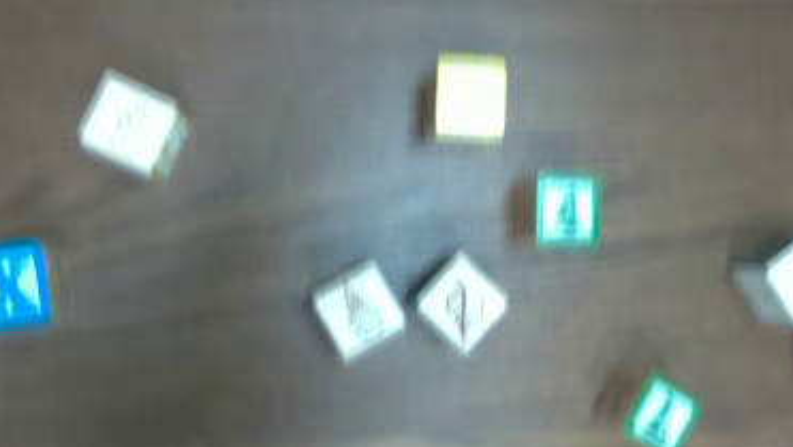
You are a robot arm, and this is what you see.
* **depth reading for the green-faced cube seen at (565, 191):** 30.2 cm
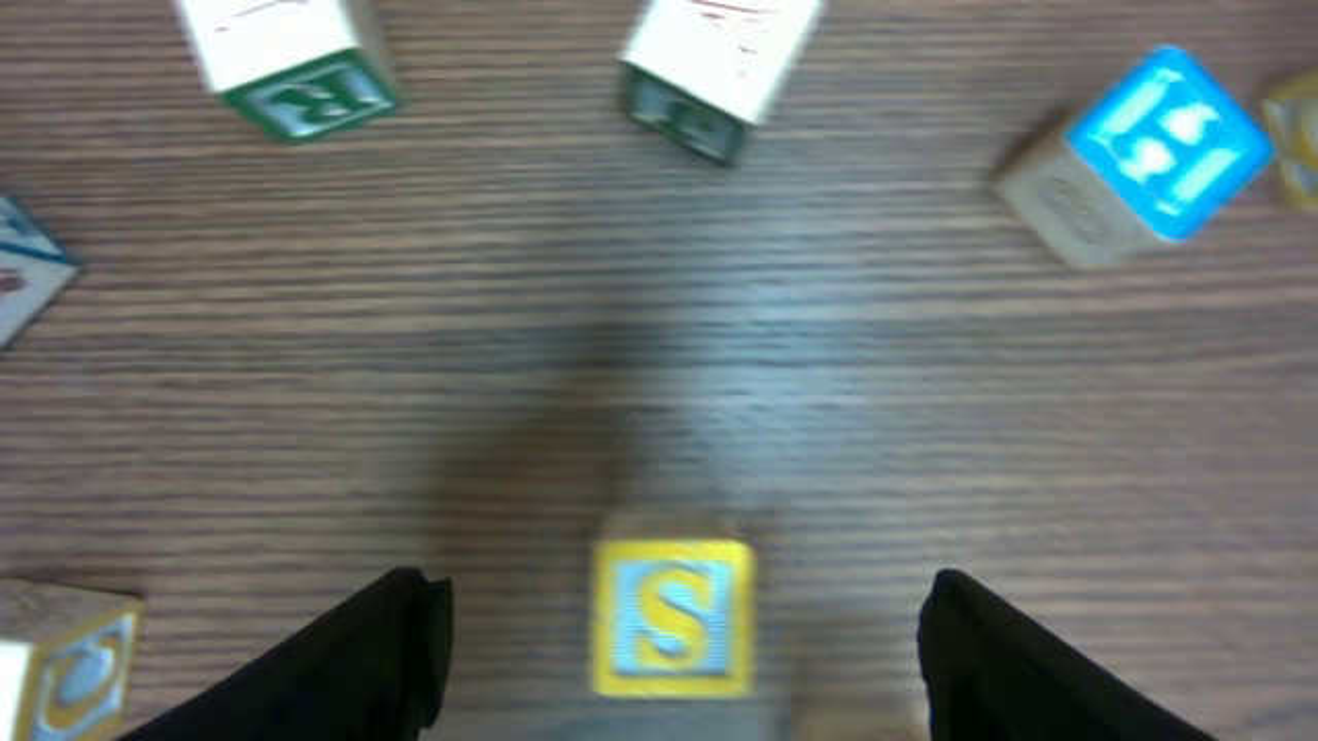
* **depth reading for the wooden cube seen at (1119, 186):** 13.4 cm
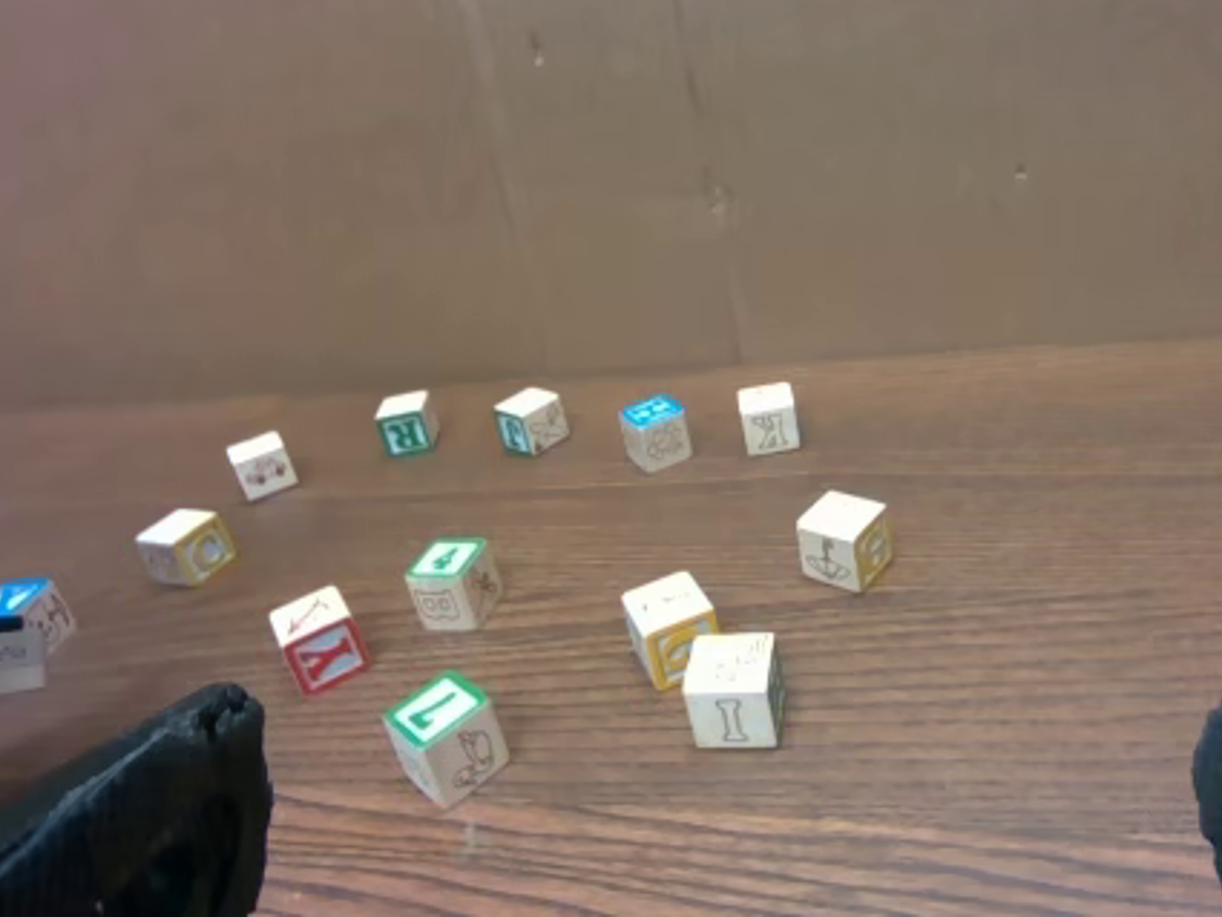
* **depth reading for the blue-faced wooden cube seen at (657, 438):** 52.7 cm
